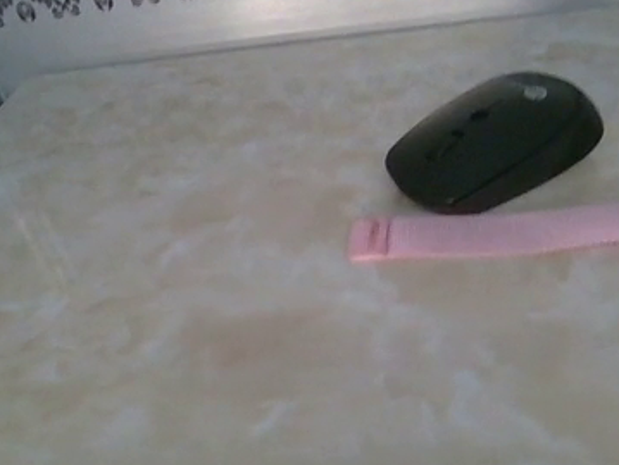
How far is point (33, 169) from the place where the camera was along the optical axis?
377mm

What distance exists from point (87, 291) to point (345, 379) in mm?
123

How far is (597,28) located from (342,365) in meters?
0.285

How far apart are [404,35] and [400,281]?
0.234 meters

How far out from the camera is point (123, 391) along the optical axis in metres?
0.234

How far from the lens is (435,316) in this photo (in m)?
0.242

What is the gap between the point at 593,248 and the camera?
257mm

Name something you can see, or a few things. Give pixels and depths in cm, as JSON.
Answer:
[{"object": "black mouse", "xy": [493, 140], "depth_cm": 28.4}]

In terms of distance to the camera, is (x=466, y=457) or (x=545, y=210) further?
(x=545, y=210)

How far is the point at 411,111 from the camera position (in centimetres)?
36.3

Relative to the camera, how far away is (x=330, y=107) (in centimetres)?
37.9

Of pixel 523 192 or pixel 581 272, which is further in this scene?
pixel 523 192

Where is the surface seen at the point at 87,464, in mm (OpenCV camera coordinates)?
(-72, 75, 211)

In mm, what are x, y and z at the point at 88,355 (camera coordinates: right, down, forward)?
(-84, 47, 251)

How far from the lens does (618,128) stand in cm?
32.0

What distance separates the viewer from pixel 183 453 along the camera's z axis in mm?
209

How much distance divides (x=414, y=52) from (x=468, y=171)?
163 mm
